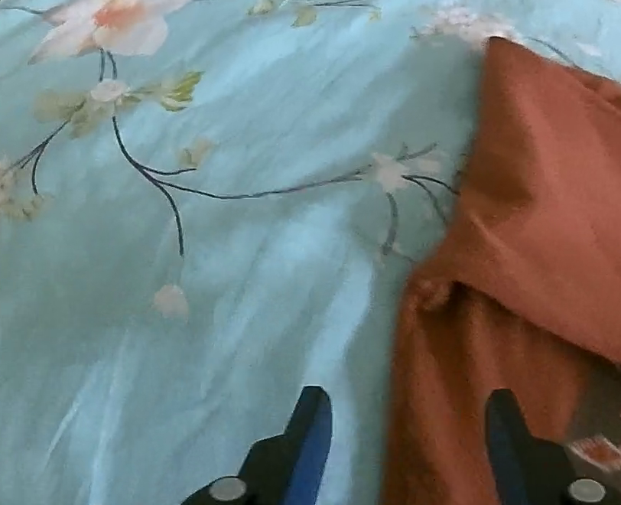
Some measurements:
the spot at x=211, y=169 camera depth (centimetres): 20
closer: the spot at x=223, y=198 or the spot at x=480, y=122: spot at x=223, y=198
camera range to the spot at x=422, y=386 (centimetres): 15
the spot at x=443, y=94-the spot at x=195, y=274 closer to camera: spot at x=195, y=274
